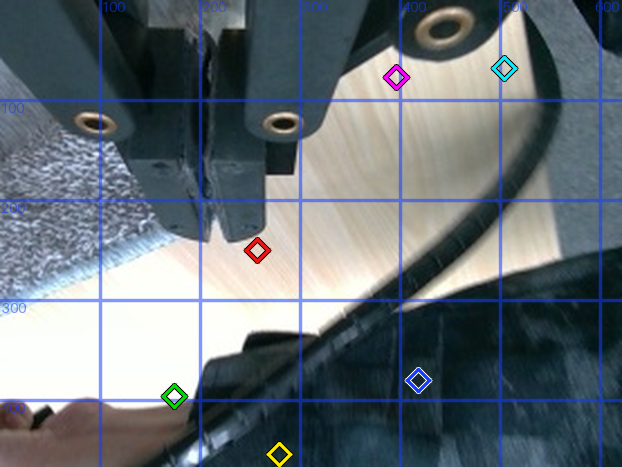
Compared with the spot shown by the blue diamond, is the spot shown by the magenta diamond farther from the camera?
yes
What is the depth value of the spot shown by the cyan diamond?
~223 mm
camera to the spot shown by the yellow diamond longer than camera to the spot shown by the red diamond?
no
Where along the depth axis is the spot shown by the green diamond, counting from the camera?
~413 mm
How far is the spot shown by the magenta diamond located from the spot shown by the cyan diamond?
~47 mm
